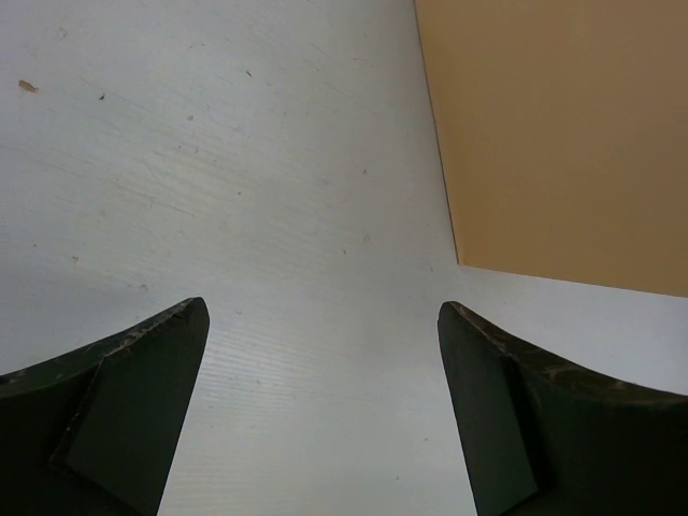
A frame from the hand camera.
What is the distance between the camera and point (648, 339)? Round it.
approx. 53 cm
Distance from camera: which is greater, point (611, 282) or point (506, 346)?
point (611, 282)
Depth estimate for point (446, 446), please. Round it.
approx. 35 cm
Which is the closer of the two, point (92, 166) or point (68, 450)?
point (68, 450)
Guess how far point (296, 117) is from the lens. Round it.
approx. 25 cm
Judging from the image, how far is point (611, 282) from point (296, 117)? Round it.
approx. 20 cm
